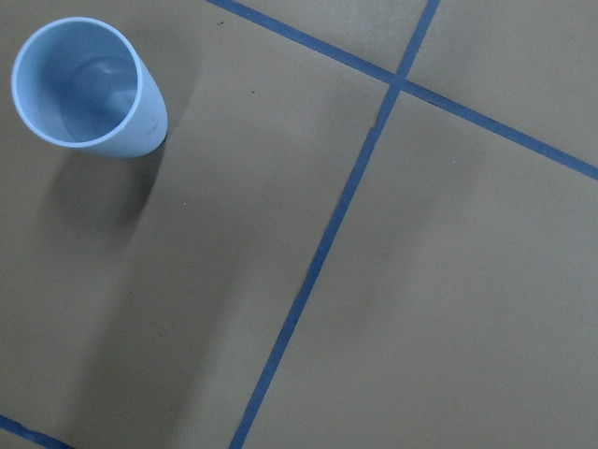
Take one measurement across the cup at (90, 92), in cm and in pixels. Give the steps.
Actual span ≈ 7.7 cm
Edge pixels: (78, 149), (106, 24)
Span in pixels = √((106 − 78)² + (149 − 24)²) = 128 px
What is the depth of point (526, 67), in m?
0.377
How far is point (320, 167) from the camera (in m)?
0.369
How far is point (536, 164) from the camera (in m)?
0.376
